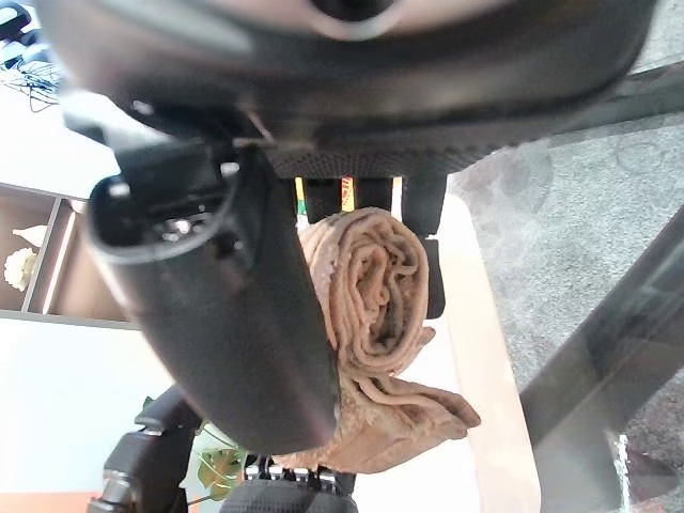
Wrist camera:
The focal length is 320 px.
**Question:** Depth reading at the surface at (504,134)? Tell me briefly.
**Answer:** I'd say 6 cm.

**Question:** farther from camera: the surface at (78,244) than the surface at (295,402)? Answer yes or no.
**Answer:** Yes

**Question:** I'm trying to tell which is farther from the camera, the surface at (651,345) or the surface at (261,448). Tell me briefly.
**Answer:** The surface at (651,345) is more distant.

**Question:** What distance separates the surface at (633,110) from the camera? Tell me briefly.
**Answer:** Approximately 55 cm.

**Question:** Is the separation between the surface at (499,181) and the camera under 40 cm? Answer yes or no.
**Answer:** No

**Question:** Calculate the distance from the surface at (78,244) to the surface at (651,345). Tell me briefly.
**Answer:** My estimate is 173 cm.

**Question:** What's the length of the vector from the surface at (504,134) to the surface at (499,181)? Tell me briefly.
**Answer:** I'd say 85 cm.

